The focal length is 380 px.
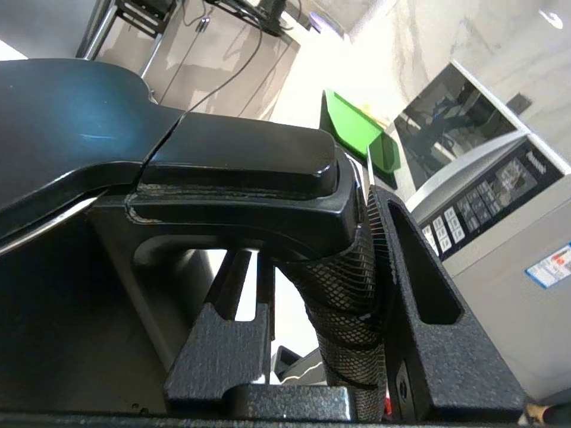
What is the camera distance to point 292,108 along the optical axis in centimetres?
80.4

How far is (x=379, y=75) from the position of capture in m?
1.40

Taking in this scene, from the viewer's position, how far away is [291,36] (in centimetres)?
125.3

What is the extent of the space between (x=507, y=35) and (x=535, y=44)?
163 millimetres

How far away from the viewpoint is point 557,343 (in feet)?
1.61

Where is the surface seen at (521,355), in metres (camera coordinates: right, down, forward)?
(0.317, 0.191, 0.511)

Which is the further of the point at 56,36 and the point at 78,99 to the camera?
the point at 56,36

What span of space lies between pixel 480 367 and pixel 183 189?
6.3 centimetres

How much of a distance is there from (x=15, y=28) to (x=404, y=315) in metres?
1.70

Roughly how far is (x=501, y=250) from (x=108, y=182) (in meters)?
0.42

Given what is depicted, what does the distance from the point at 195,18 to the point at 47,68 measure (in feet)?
4.27

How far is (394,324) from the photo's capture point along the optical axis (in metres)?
0.09

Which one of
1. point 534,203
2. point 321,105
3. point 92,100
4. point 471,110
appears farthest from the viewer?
point 321,105

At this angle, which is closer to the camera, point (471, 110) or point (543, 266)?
point (543, 266)

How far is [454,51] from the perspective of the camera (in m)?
1.31

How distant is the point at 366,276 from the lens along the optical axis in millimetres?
87

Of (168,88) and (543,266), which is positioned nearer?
(543,266)

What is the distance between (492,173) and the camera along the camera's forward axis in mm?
439

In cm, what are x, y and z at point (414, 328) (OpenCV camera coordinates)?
(2.5, 2.2, 7.4)

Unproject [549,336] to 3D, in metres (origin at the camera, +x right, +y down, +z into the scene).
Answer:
(0.337, 0.157, 0.484)

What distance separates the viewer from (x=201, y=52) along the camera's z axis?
1377 mm

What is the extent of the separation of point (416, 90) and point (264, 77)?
1.784 feet

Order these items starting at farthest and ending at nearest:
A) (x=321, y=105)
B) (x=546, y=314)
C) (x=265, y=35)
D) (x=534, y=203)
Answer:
(x=265, y=35)
(x=321, y=105)
(x=546, y=314)
(x=534, y=203)
